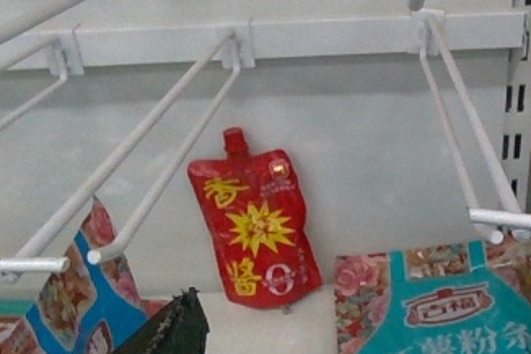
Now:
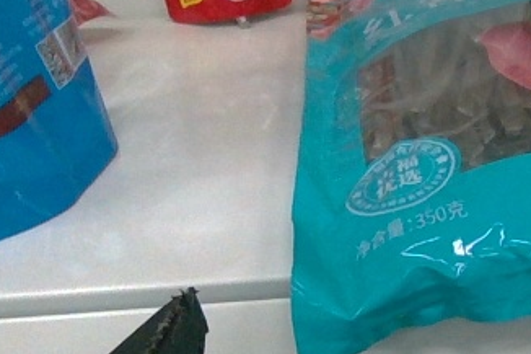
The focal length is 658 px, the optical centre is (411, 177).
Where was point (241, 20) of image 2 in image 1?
[284, 307]
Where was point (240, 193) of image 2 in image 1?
out of view
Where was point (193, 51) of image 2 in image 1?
[249, 350]
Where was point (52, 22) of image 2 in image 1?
out of view
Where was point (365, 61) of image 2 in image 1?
out of view
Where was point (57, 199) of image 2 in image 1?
out of view
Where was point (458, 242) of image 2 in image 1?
out of view
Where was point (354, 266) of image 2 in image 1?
out of view
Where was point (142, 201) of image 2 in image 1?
out of view
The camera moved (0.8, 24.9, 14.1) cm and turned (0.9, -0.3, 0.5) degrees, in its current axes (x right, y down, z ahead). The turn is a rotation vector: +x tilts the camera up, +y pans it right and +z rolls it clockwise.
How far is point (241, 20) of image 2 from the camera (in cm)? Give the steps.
In image 1: (284, 307)
Lens distortion: small
Corrected for the turn = (284, 307) rotated by (-0.9, 0.3, -0.5) degrees = (288, 319)
Parallax in y = 319 - 20 = 299 px
Pixels from centre = 319 - 177 = 142 px
Depth = (focal length · move down - pixels from centre · move ahead) / parallax = (658 · 24.9 - 142 · 14.1) / 299 = (16384.2 - 2002.2) / 299 = 14382 / 299 = 48.1 cm
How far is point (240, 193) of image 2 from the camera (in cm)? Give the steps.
In image 1: out of view, so can't triangulate
Depth ≈ 27.8 cm
